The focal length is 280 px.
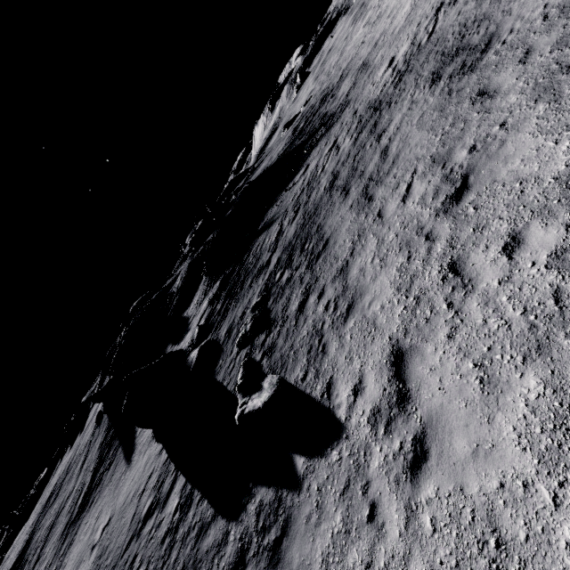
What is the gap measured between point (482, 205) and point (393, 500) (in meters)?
5.92

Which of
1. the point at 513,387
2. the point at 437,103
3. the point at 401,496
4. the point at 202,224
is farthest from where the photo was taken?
the point at 202,224

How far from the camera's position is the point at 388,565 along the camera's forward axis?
4.27 meters

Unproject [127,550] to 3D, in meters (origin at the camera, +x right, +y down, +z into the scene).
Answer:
(-6.94, 11.74, 12.59)

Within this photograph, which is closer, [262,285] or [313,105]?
[262,285]

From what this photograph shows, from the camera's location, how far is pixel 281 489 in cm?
694

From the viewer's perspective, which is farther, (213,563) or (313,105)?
(313,105)

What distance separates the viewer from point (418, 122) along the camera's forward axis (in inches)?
406

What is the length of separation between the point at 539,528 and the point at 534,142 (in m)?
6.47

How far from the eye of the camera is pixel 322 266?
36.1 feet

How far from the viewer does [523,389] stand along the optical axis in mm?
3900

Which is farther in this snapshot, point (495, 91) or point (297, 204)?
point (297, 204)

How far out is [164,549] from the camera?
1006cm

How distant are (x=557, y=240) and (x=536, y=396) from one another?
8.05 ft

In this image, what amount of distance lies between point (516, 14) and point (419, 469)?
1249 centimetres

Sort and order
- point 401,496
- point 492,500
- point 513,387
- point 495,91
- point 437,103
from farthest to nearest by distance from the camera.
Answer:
point 437,103, point 495,91, point 401,496, point 513,387, point 492,500

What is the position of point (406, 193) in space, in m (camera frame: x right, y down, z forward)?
(3.71, -2.78, 8.69)

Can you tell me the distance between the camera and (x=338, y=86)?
95.3 feet

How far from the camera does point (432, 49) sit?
12656mm

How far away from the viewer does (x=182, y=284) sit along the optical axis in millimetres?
33406

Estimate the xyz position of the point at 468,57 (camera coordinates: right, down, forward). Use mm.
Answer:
(6176, -7679, 9617)

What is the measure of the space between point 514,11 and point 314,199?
376 inches

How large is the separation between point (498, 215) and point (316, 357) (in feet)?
18.3
